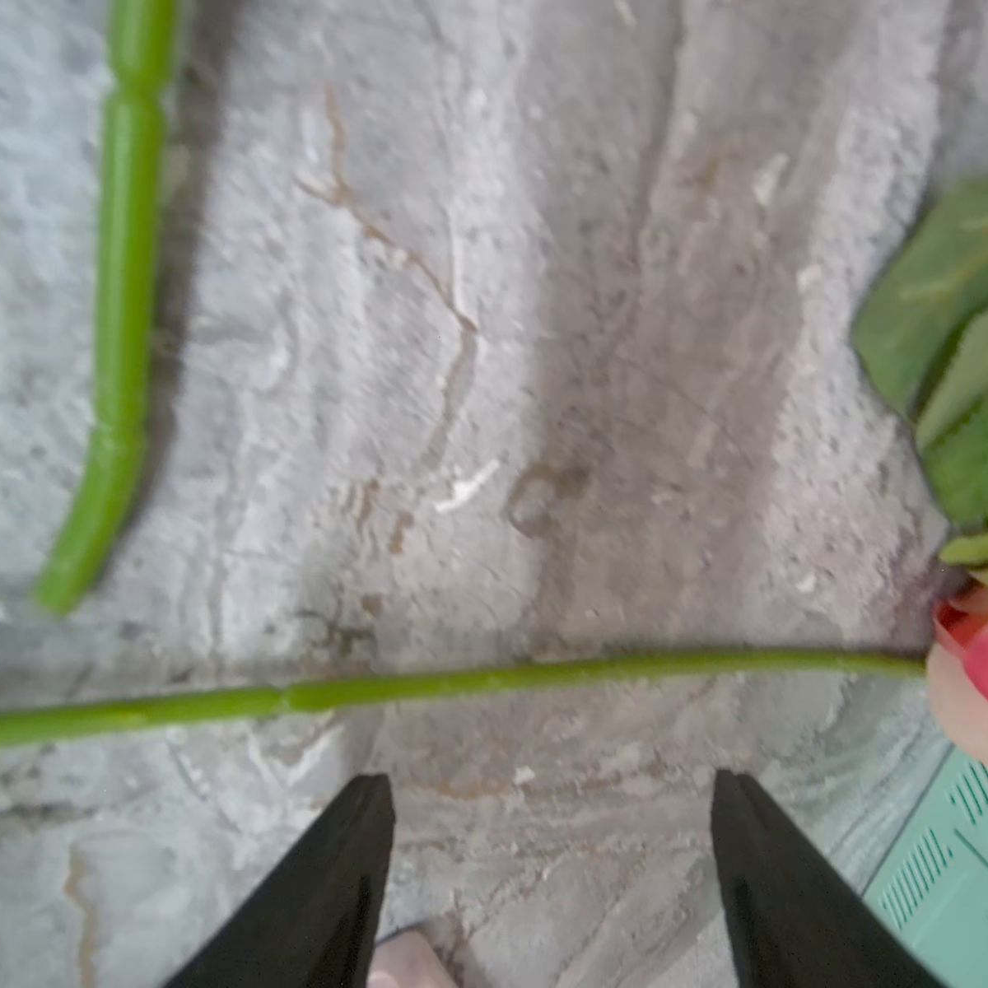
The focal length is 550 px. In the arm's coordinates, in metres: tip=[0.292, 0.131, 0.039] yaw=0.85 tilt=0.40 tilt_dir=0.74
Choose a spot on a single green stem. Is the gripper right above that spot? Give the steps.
Single green stem: at (396, 689)
Going straight down, the gripper lands at: (506, 671)
Offset right in the image ≈ -0.022 m
Offset up in the image ≈ 0.004 m
Image right, in the arm's axes = (cos(yaw), sin(yaw)) = (cos(0.85), sin(0.85)) = (0.660, 0.751)
Image up, in the arm's axes = (-sin(yaw), cos(yaw)) = (-0.751, 0.660)
Move = offset right × image right + offset up × image up = -0.022 × (0.660, 0.751) + 0.004 × (-0.751, 0.660) = (-0.018, -0.014) m
Target = tip + move = (0.292, 0.131) + (-0.018, -0.014) = (0.274, 0.117) m
Distance to move = √((-0.018)² + (-0.014)²) = 0.023 m
Lined up (within 0.02 m)? 0.023 ≥ 0.02, so no
